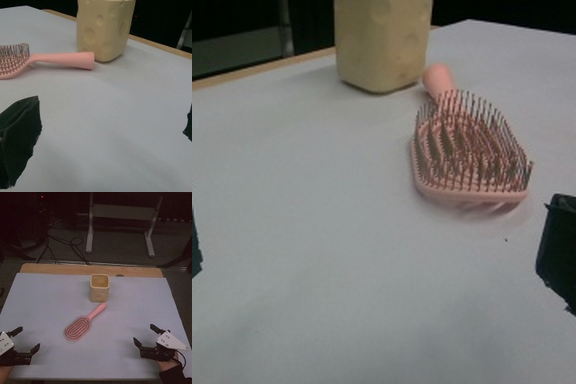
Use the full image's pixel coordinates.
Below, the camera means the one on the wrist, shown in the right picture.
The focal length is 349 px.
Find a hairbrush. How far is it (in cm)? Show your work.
Position in the image: (467, 152)
Opposite edges: (415, 129), (525, 153)
Span in pixels = sqrt((525 - 415)**2 + (153 - 129)**2) = 113 px
Actual span ~ 8.4 cm
Depth = focal length * actual span / span in pixels = 349 * 8.4 / 113 = 25.9 cm
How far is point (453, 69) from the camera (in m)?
0.444
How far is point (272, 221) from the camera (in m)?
0.223
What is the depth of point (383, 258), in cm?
19.4
